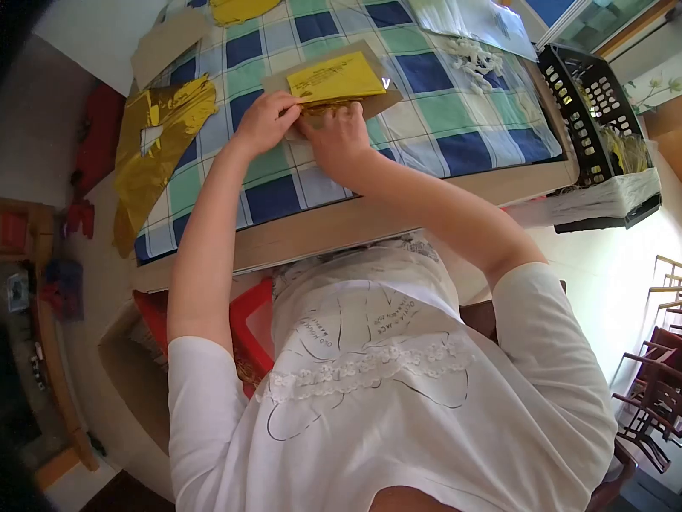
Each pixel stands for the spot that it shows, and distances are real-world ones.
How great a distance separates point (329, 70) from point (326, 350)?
0.40 meters

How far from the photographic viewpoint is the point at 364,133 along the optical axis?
29.0 cm

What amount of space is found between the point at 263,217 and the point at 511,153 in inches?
15.52

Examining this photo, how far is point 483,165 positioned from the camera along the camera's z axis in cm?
33.9

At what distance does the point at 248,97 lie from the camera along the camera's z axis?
1.193ft

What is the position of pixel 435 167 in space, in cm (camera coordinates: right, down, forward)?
(13.3, -12.7, 34.1)

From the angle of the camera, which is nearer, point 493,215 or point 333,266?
point 493,215

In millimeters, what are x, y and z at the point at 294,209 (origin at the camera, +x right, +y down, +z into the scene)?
(-65, -64, 358)

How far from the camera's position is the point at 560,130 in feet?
1.10

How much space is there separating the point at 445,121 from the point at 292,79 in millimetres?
257

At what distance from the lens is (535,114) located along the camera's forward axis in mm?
347

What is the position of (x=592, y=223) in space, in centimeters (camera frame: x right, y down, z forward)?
(58.0, -7.5, 39.5)

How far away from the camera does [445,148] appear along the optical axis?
13.61 inches

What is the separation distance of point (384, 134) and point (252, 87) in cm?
24.2

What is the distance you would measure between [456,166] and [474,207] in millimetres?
138

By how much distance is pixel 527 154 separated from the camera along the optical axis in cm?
33.2

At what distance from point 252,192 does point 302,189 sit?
7.6 cm

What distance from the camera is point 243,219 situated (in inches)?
14.20

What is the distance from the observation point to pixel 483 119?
33.9 centimetres
